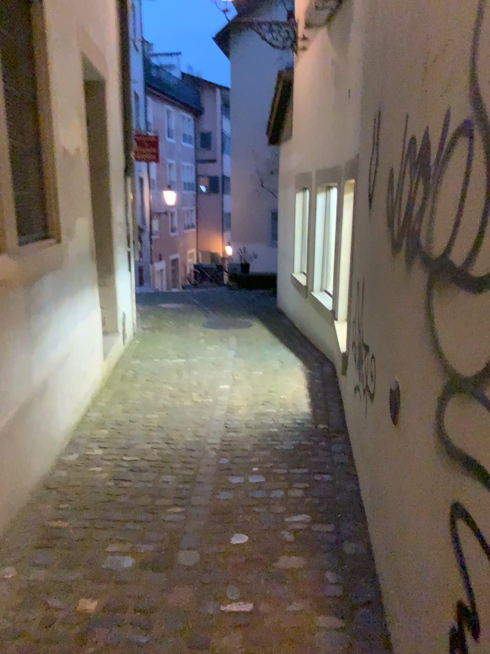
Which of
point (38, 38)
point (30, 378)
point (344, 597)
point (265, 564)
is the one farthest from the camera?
point (38, 38)

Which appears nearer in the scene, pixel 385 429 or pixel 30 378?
pixel 385 429

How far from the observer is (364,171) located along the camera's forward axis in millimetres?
2799

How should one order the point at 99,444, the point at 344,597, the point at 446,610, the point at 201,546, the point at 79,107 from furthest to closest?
the point at 79,107, the point at 99,444, the point at 201,546, the point at 344,597, the point at 446,610

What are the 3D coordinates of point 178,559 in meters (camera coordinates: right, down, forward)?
(-0.24, 0.90, 2.02)

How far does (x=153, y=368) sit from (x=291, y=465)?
2.22 metres

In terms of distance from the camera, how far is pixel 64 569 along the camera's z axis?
1951 millimetres

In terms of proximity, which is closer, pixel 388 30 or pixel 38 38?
pixel 388 30

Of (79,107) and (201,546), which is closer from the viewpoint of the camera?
(201,546)

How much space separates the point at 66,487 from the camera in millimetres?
2570

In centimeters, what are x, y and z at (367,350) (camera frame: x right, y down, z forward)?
(55, 13, 242)

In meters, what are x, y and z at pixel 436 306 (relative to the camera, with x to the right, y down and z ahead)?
(0.42, -0.03, 1.18)

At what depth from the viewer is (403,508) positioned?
1476 mm

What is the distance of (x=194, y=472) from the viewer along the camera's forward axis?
2.76 m

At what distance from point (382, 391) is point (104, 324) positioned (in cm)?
311

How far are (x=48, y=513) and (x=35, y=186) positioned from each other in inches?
61.1

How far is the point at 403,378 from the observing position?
1536 mm

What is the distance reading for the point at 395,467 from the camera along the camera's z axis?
5.29 feet

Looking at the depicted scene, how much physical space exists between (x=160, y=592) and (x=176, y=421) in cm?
172

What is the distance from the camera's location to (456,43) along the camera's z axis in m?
1.08

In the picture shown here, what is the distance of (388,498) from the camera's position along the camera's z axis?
174 cm

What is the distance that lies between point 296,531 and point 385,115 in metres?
1.69

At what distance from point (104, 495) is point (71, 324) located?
1.24 metres
